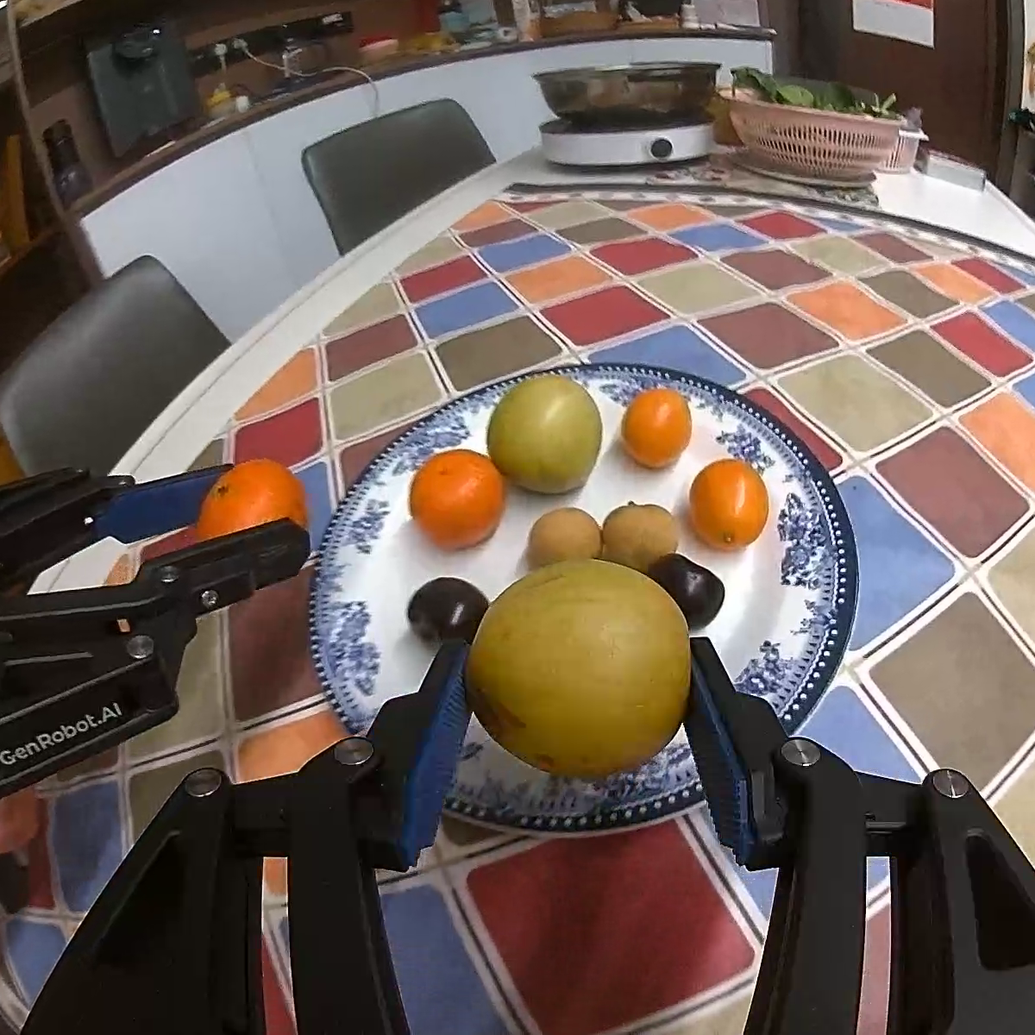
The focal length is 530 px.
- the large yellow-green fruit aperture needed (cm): 5
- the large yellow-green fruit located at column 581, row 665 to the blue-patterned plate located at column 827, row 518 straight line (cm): 14
